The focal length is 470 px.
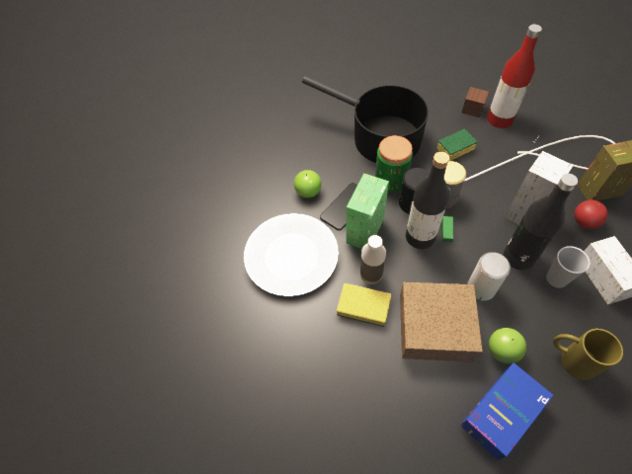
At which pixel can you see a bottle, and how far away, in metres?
(372,261), 1.040 metres

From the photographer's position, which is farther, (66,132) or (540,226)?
(66,132)

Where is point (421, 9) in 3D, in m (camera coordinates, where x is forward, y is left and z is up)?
(1.704, -0.382, 0.827)

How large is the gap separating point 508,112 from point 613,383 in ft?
2.456

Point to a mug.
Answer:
[596,348]

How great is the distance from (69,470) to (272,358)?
45.8 centimetres

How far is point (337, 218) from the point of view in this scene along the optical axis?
1230 millimetres

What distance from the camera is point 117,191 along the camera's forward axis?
132.5 centimetres

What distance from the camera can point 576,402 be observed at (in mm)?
972

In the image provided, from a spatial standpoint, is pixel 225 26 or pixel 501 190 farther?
pixel 225 26

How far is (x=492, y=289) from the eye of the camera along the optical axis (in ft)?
3.424

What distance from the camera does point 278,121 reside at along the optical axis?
1438mm

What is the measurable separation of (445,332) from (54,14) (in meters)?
1.840

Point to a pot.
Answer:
[382, 116]

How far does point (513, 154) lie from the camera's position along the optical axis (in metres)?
1.327

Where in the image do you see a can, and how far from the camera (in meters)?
(489, 275), 1.000 meters

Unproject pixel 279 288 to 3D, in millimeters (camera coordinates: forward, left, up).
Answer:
(1123, 86, -124)

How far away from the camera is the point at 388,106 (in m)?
1.393

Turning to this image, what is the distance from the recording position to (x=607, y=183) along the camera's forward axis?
116.2 centimetres

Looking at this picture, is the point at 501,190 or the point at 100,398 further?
the point at 501,190

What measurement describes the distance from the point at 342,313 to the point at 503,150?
2.247 feet
